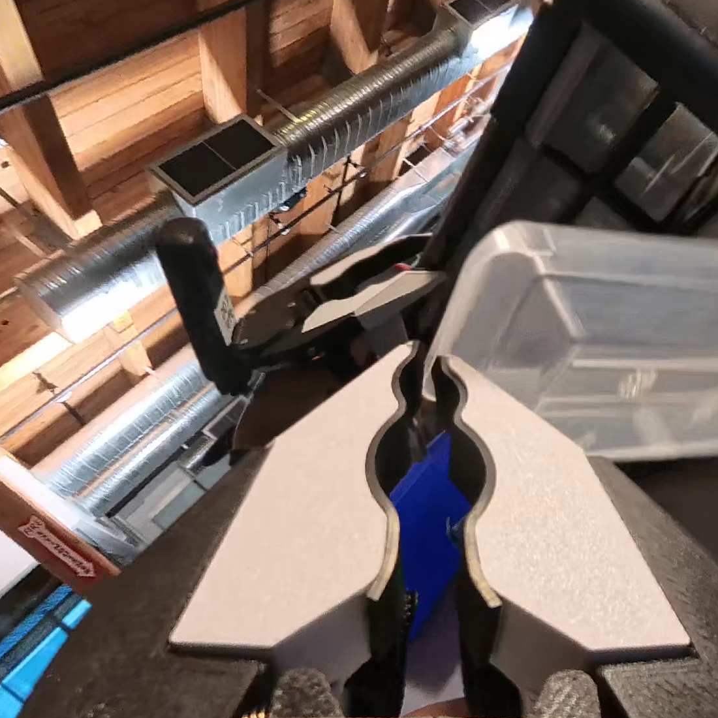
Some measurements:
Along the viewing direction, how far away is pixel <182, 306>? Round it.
0.4 m

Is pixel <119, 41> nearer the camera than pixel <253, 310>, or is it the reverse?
pixel <253, 310>

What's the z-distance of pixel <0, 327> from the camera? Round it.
3.3 m

